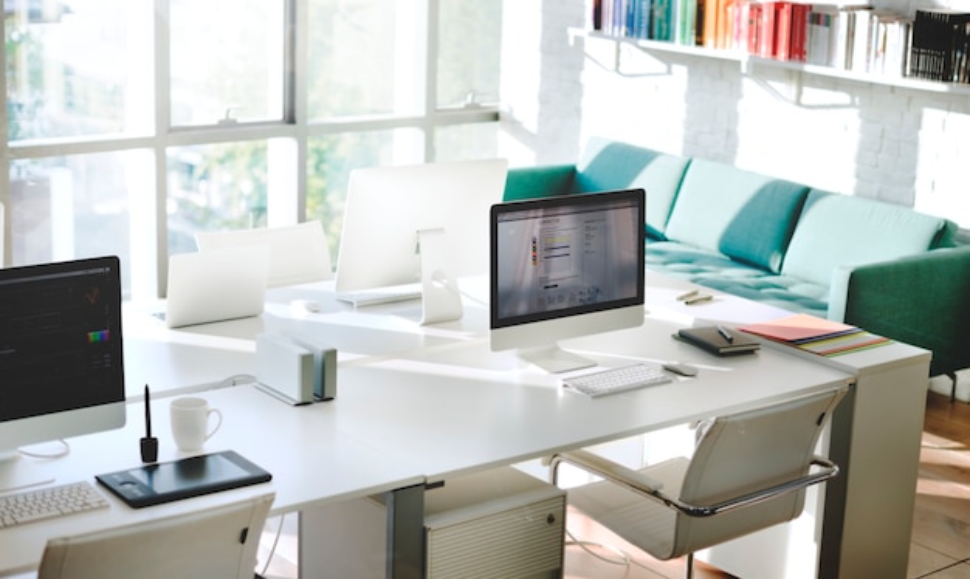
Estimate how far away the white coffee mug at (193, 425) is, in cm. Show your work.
Edges: (194, 396), (194, 453)
Physical size ≈ 12.6 cm
Size in the image = 453 - 396 = 57 px
Focal length ≈ 1400 px
Depth = focal length * physical size / size in the image = 1400 * 12.6 / 57 = 309.5 cm
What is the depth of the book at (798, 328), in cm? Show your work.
Edges: (738, 328), (857, 329)
Physical size ≈ 35.9 cm
Size in the image = sqrt((857 - 738)^2 + (329 - 328)^2) = 119 px
Depth = focal length * physical size / size in the image = 1400 * 35.9 / 119 = 422.4 cm
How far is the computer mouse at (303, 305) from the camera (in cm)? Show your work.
Edges: (289, 304), (320, 308)
Physical size ≈ 9.6 cm
Size in the image = sqrt((320 - 289)^2 + (308 - 304)^2) = 31 px
Depth = focal length * physical size / size in the image = 1400 * 9.6 / 31 = 433.5 cm
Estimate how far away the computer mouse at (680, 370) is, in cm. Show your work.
Edges: (662, 364), (697, 374)
Physical size ≈ 10.0 cm
Size in the image = sqrt((697 - 662)^2 + (374 - 364)^2) = 36 px
Depth = focal length * physical size / size in the image = 1400 * 10.0 / 36 = 388.9 cm
